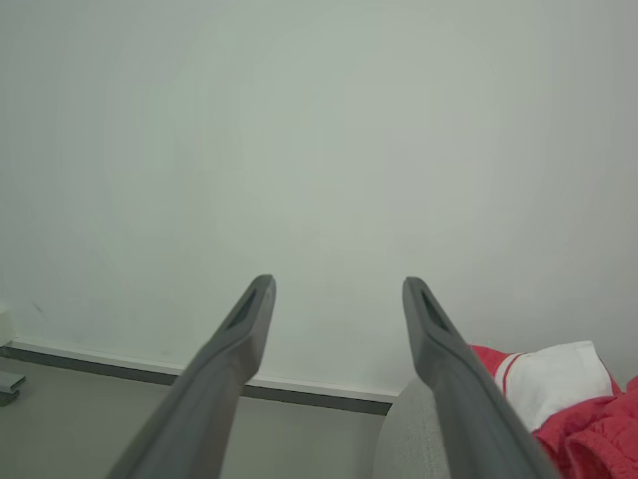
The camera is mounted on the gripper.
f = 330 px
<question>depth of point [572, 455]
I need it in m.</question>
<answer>Roughly 0.214 m.</answer>
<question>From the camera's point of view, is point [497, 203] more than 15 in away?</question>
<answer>yes</answer>
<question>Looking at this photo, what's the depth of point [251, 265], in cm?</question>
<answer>About 69.6 cm from the camera.</answer>
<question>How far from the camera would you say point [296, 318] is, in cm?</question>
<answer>Close to 71.6 cm.</answer>
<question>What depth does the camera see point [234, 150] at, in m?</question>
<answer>It's 0.634 m away.</answer>
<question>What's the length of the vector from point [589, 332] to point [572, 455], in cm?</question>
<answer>Best guess: 53.5 cm.</answer>
